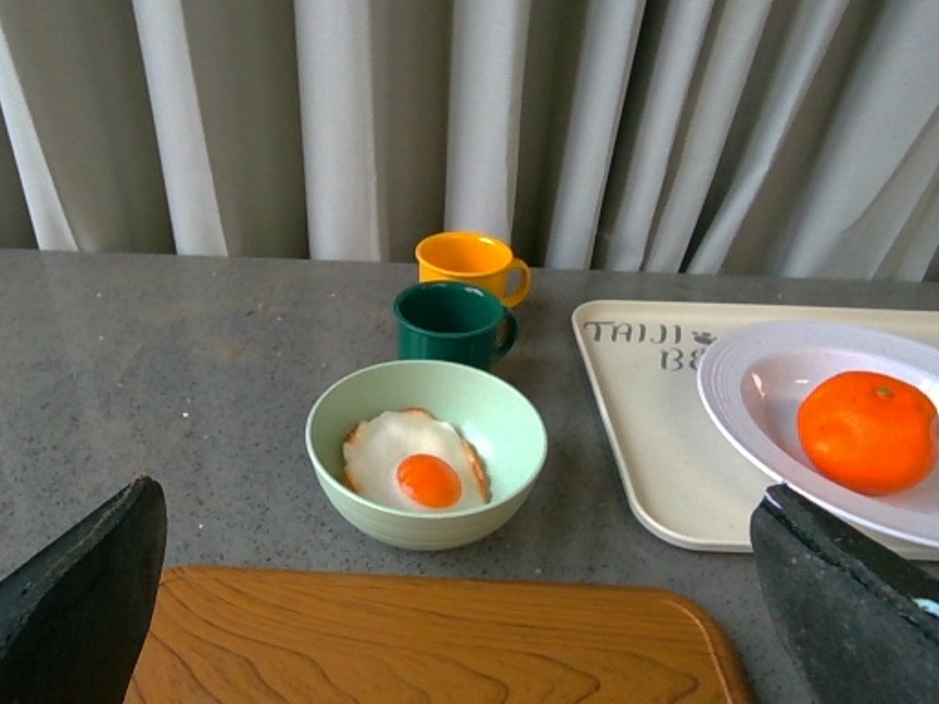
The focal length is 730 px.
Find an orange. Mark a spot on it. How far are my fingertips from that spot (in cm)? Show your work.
Where the fingertips would meet: pixel (450, 504), depth ≈ 10.2 cm
Orange: pixel (870, 426), depth ≈ 40.4 cm
Ahead = object depth - fingertip depth = 40.4 - 10.2 = 30.2 cm
Right of the fingertips ≈ 26.1 cm
Down from the fingertips ≈ 2.1 cm
Total distance = √(ahead² + right² + down²) = √(30.2² + 26.1² + 2.1²) = 40.0 cm
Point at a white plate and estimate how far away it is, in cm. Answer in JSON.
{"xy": [756, 375], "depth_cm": 51.1}
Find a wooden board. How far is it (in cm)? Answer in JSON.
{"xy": [271, 673], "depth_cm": 31.5}
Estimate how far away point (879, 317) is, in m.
0.601
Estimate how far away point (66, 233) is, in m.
0.683
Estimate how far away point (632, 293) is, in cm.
64.4
